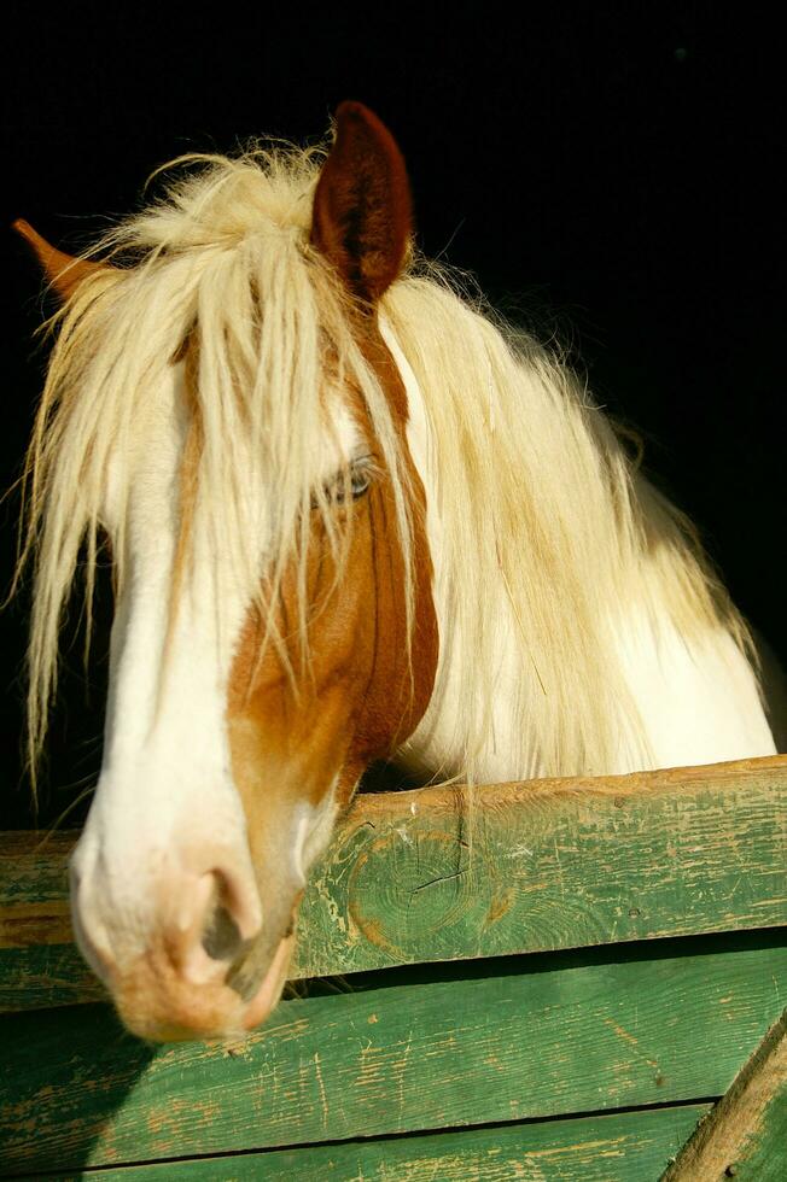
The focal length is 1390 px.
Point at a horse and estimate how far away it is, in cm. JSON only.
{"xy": [328, 559], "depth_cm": 106.5}
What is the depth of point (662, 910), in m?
1.133
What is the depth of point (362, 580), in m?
1.101
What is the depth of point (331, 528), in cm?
105.0
